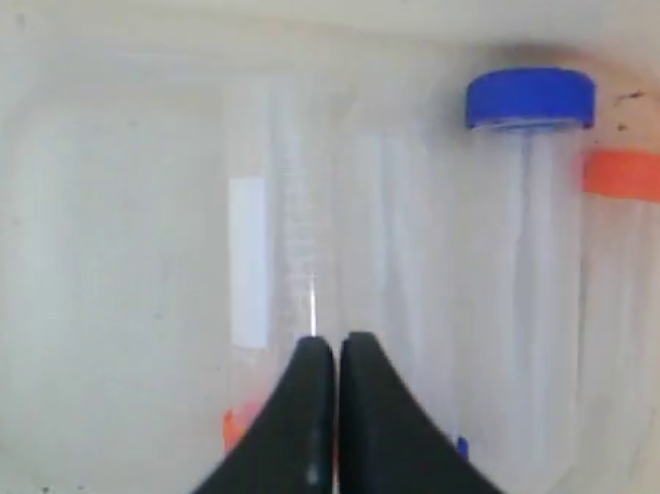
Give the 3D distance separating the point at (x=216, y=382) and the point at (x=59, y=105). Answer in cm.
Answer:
Approximately 8.9 cm.
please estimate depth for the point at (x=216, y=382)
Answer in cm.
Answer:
Approximately 21.4 cm.
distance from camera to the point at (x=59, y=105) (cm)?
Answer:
Approximately 19.5 cm.
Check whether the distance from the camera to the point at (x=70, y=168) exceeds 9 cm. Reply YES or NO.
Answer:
YES.
